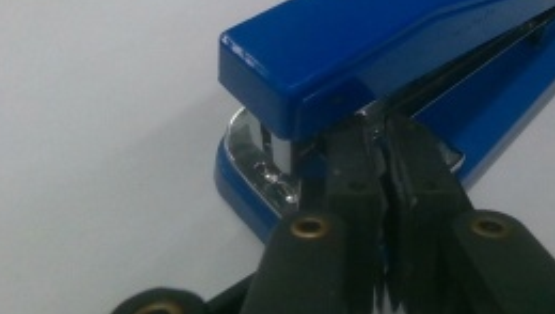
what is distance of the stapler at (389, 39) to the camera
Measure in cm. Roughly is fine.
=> 8
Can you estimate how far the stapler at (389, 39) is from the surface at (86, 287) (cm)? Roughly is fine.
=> 10
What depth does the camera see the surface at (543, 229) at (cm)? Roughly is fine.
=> 12
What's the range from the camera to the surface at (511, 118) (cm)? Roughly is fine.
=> 13
